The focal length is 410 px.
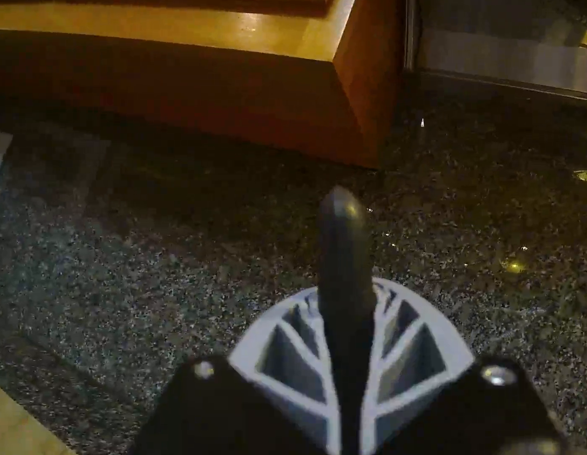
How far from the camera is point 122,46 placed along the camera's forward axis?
47.6cm

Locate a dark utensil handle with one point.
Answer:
(343, 241)

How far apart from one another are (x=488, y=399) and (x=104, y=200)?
80.4cm

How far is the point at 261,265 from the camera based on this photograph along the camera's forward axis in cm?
63.6

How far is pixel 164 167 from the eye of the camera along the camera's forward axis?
742 mm

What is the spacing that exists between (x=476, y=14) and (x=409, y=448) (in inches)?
22.49

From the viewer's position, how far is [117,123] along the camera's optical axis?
0.808 m

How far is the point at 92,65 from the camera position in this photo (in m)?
0.587

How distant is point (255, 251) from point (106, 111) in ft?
1.505

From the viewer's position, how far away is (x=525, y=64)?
0.499 meters

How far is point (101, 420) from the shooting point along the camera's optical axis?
0.575m

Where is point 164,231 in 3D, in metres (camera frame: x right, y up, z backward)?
(-0.218, -0.009, -0.710)

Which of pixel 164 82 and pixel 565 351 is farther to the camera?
pixel 164 82

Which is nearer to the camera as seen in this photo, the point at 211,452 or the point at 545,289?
the point at 211,452

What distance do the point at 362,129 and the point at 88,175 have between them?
0.573 meters

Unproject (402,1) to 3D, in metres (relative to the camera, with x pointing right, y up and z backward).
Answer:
(0.144, 0.305, -0.508)

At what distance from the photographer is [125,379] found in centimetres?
67.1
